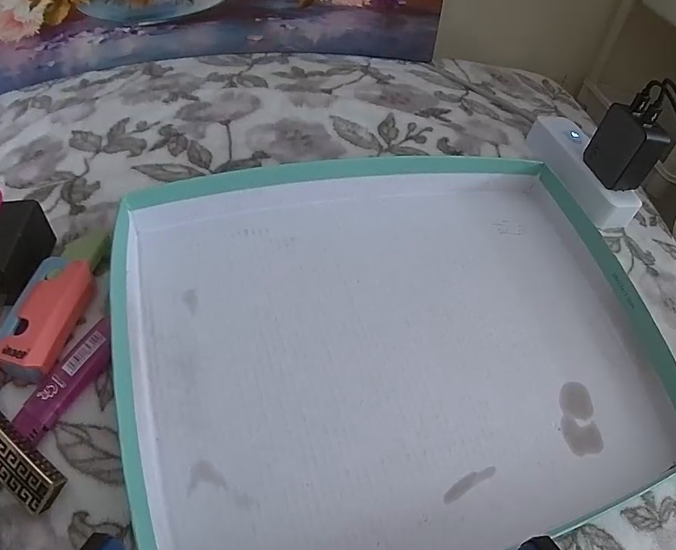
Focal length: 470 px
the point at <152, 200> range from camera (cm): 26
true distance the point at <577, 281> to the point at <575, 183> (cm): 11
farther target (the point at <58, 392>, the point at <575, 183>): point at <575, 183>
